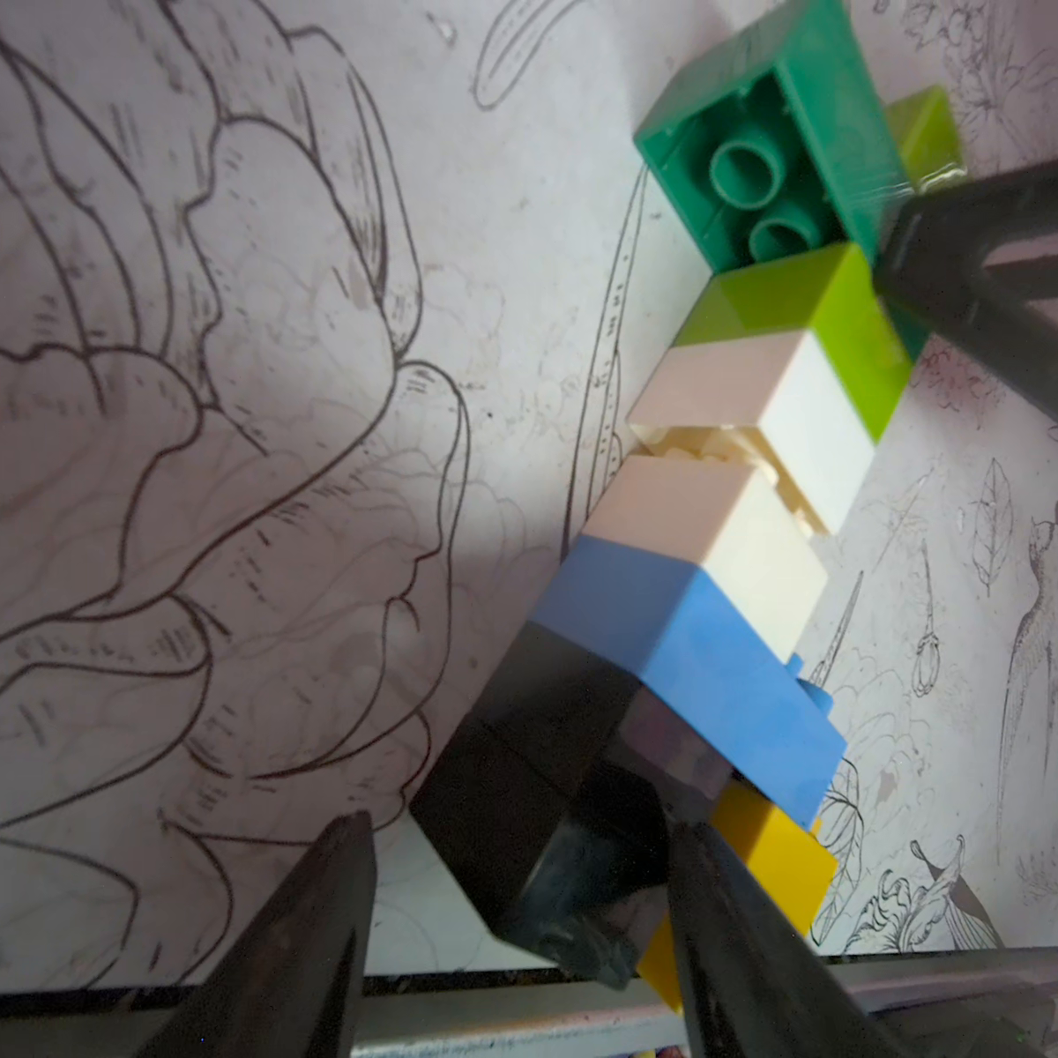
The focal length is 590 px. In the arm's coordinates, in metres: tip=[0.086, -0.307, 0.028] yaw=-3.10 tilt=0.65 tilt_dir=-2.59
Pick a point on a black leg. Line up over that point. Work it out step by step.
Black leg: at (527, 759)
Where the gripper would land: (524, 855)
Gap right in the picture ~ 0.003 m
Gap up in the picture ~ 0.014 m
Picture right, in the arm's axes = (cos(yaw), sin(yaw)) = (cos(-3.10), sin(-3.10)) = (-0.999, -0.042)
Picture up, in the arm's axes = (-sin(yaw), cos(yaw)) = (0.042, -0.999)
Move = gap right * picture right + gap up * picture up = 0.003 * (-0.999, -0.042) + 0.014 * (0.042, -0.999) = (-0.002, -0.014) m
Goal = tip + move = (0.086, -0.307) + (-0.002, -0.014) = (0.084, -0.321) m
Length of the move = sqrt((-0.002)**2 + (-0.014)**2) = 0.014 m
Already lined up (within 0.02 m)? 0.014 < 0.02, so yes
